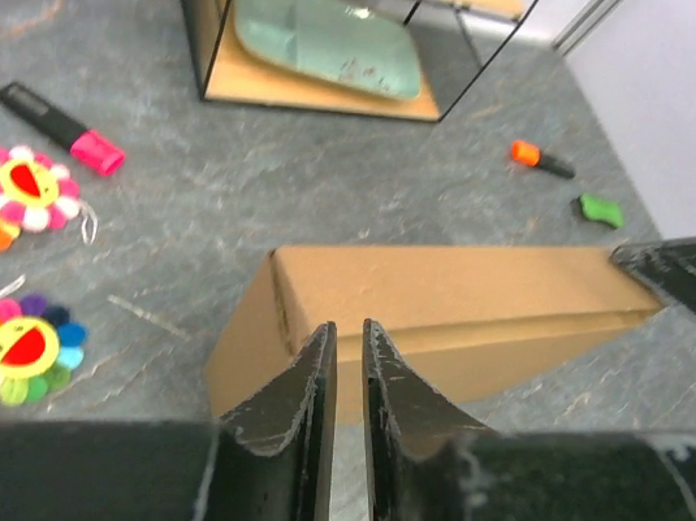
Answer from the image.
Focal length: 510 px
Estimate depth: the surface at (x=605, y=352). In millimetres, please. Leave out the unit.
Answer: 588
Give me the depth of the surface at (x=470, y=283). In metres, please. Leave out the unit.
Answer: 0.282
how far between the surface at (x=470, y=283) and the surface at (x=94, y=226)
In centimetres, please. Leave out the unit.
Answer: 29.6
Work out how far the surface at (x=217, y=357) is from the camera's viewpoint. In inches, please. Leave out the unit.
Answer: 13.8
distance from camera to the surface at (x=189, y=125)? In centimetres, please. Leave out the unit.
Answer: 48.4
